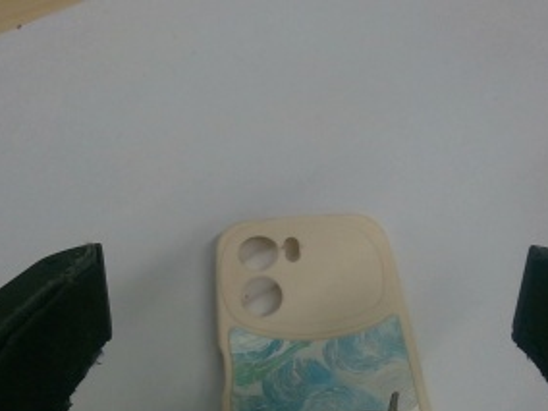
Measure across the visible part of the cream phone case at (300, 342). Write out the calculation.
Actual size ≈ 8.2 cm
Endpoints: (219, 346), (412, 337)
Size in pixels = sqrt((412 - 219)^2 + (346 - 337)^2) = 193 px
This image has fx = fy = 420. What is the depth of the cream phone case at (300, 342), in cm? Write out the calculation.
Distance from the camera = focal length * actual size / size in pixels = 420 * 8.2 / 193 = 17.8 cm
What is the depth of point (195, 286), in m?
0.20
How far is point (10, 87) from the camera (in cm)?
25.4
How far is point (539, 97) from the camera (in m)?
0.27
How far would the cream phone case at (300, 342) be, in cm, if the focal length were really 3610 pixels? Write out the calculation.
Distance from the camera = focal length * actual size / size in pixels = 3610 * 8.2 / 193 = 153.4 cm
